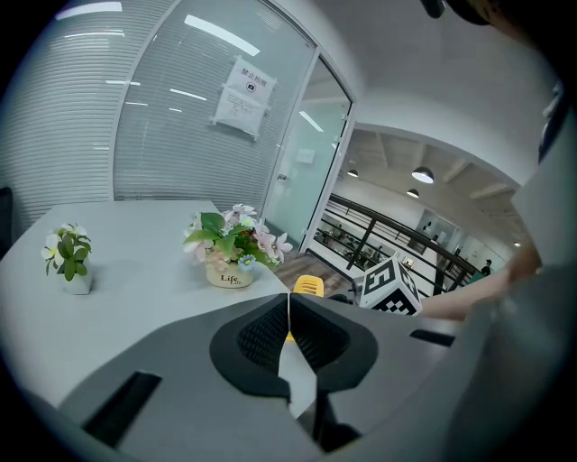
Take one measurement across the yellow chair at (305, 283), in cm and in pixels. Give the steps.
True span ≈ 4.6 cm
Edge pixels: (295, 282), (324, 287)
Span in the image = √((324 − 295)² + (287 − 282)²) = 29 px
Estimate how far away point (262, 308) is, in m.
0.080
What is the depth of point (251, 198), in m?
1.083
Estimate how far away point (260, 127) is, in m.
0.824
